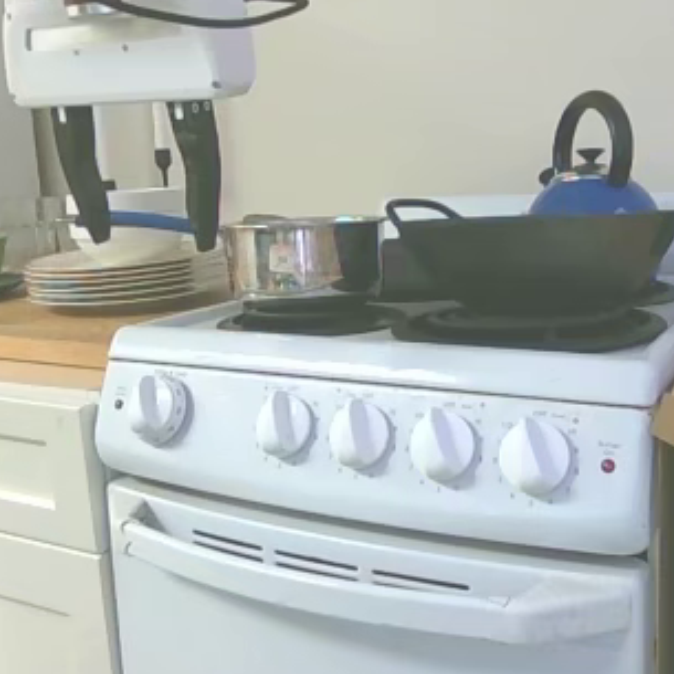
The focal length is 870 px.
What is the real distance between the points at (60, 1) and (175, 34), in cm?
9.9
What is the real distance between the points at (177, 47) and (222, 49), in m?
0.03
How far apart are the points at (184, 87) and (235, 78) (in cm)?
3.5
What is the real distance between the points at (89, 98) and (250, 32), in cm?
12.5
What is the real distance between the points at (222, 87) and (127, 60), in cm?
7.6
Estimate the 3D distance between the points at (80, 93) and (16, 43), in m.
0.07
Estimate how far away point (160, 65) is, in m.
0.55
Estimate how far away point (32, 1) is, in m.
0.59
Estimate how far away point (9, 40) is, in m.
0.61
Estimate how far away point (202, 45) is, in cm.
53.1
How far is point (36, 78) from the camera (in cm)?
60.8
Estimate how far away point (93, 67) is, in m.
0.58
